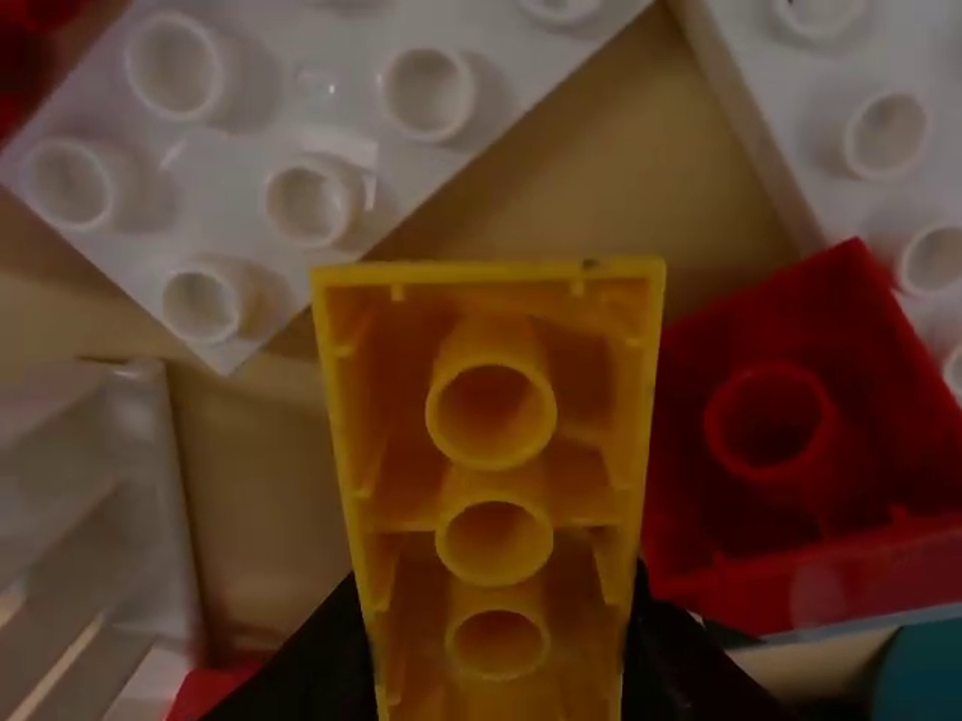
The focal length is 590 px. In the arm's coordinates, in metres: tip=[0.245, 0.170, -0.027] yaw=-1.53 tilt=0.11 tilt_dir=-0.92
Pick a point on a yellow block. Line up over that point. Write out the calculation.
Yellow block: pixel (496, 451)
Going straight down, the gripper lands at: (496, 579)
Gap right in the image ≈ -0.002 m
Gap up in the image ≈ 0.034 m
Image right, in the arm's axes = (cos(yaw), sin(yaw)) = (cos(-1.53), sin(-1.53)) = (0.041, -0.999)
Image up, in the arm's axes = (-sin(yaw), cos(yaw)) = (0.999, 0.041)
Move = gap right × image right + gap up × image up = -0.002 × (0.041, -0.999) + 0.034 × (0.999, 0.041) = (0.034, 0.003) m
New position = tip + move = (0.245, 0.170) + (0.034, 0.003) = (0.279, 0.173) m
Length of the move = √(0.034² + 0.003²) = 0.034 m
Lined up before the move (within 0.02 m)? 0.034 ≥ 0.02, so no
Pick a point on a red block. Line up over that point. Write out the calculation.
Red block: pixel (782, 437)
Going straight down, the gripper lands at: (496, 579)
Gap right in the image ≈ 0.033 m
Gap up in the image ≈ 0.033 m
Image right, in the arm's axes = (cos(yaw), sin(yaw)) = (cos(-1.53), sin(-1.53)) = (0.041, -0.999)
Image up, in the arm's axes = (-sin(yaw), cos(yaw)) = (0.999, 0.041)
Move = gap right × image right + gap up × image up = 0.033 × (0.041, -0.999) + 0.033 × (0.999, 0.041) = (0.034, -0.032) m
New position = tip + move = (0.245, 0.170) + (0.034, -0.032) = (0.279, 0.138) m
Length of the move = √(0.034² + (-0.032)²) = 0.047 m
Lined up before the move (within 0.02 m)? 0.047 ≥ 0.02, so no
